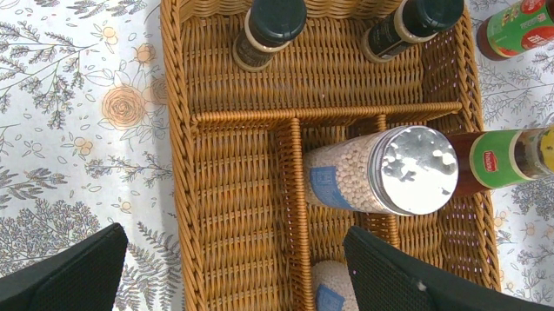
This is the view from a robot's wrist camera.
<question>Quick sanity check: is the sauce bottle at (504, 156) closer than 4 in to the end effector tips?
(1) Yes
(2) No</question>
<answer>2</answer>
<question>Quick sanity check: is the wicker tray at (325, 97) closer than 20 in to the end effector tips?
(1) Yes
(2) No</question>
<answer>1</answer>
